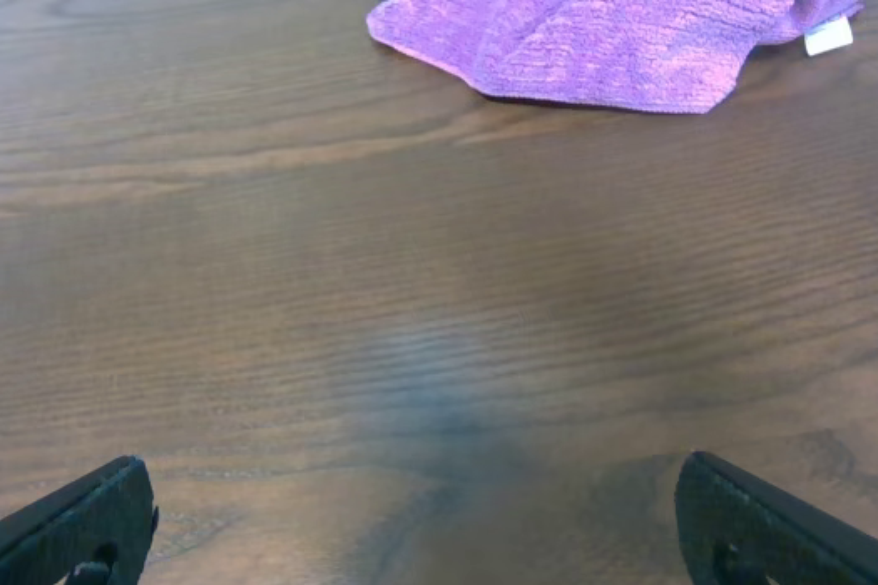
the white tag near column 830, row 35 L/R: right
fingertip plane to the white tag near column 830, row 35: 26.5 cm
